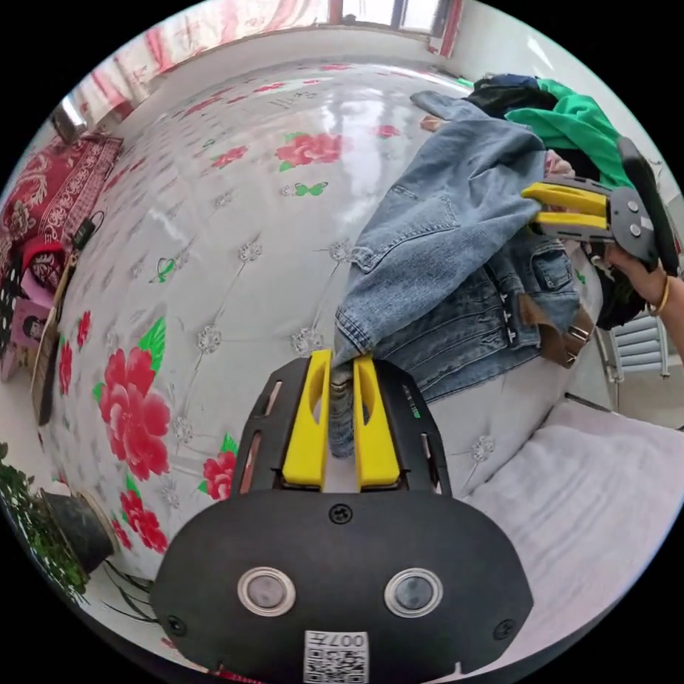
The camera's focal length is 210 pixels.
Query: Camera distance of pixel (367, 173)?
[A] 34.0 cm
[B] 48.1 cm
Result: [A]
Query: Checking: how far is pixel (196, 496) from my camera right now?
[A] 22.8 cm
[B] 37.7 cm
Result: [A]
Query: need distance pixel (222, 414) to pixel (191, 292)
[A] 20.6 cm
[B] 13.2 cm
[C] 32.1 cm
[D] 50.0 cm
Result: [A]
Query: From the camera's point of view, is pixel (500, 398) more than 61 cm away?
[A] No
[B] Yes
Result: [A]
